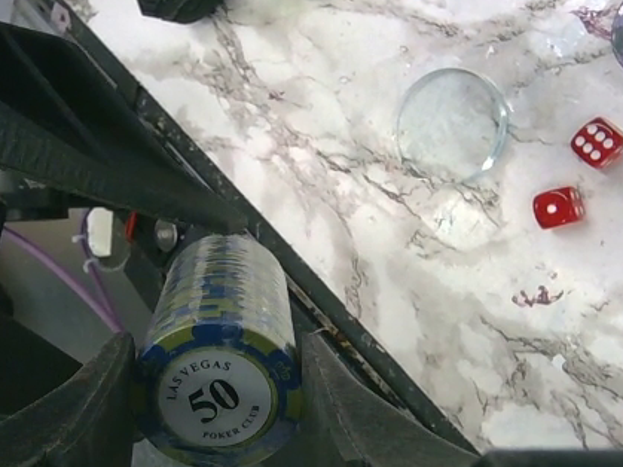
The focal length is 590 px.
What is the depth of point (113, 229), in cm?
57.1
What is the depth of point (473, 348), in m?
0.329
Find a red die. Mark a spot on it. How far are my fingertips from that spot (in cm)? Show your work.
Where the fingertips would meet: at (225, 347), depth ~ 14.9 cm
Red die: at (598, 143), depth ~ 26.1 cm
Forward = object depth - fingertip depth = 26.1 - 14.9 = 11.2 cm
Right of the fingertips ~ 16.4 cm
Down from the fingertips ~ -7.7 cm
Total distance = sqrt(forward**2 + right**2 + down**2) = sqrt(11.2**2 + 16.4**2 + (-7.7)**2) = 21.3 cm
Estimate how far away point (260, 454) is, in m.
0.138
